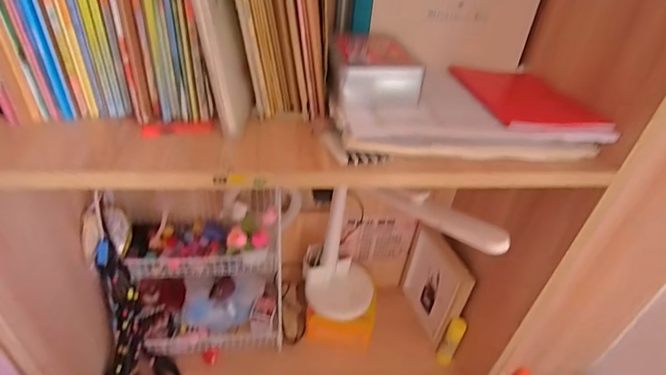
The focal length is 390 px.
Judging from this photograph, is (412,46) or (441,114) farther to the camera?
(412,46)

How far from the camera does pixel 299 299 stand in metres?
0.845

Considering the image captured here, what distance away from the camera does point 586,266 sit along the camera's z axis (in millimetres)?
534

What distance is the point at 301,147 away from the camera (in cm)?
40.5

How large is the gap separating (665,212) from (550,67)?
0.762 feet

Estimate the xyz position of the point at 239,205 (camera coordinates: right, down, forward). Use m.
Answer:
(-0.167, 0.032, 0.695)

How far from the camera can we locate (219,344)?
0.760 meters

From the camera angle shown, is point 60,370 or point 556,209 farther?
point 60,370

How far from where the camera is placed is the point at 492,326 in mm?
739

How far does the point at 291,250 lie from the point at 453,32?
514mm

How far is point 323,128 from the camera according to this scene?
0.441 m

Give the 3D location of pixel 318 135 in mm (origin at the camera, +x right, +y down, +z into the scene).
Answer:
(-16, -57, 427)

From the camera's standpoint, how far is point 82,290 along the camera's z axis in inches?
24.42

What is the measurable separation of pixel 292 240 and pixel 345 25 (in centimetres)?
44.3

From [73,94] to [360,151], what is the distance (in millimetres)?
297

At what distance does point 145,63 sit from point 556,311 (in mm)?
635

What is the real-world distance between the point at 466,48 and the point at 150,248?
615mm

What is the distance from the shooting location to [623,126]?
1.384 ft

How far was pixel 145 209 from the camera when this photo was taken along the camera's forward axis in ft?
2.291

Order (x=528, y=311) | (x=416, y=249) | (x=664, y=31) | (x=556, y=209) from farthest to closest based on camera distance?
(x=416, y=249) → (x=528, y=311) → (x=556, y=209) → (x=664, y=31)

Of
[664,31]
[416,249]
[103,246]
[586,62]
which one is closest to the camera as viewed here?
[664,31]

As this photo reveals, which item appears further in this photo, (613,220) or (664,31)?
(613,220)

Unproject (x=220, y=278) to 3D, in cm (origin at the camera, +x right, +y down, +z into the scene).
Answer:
(-21.4, 17.3, 74.4)
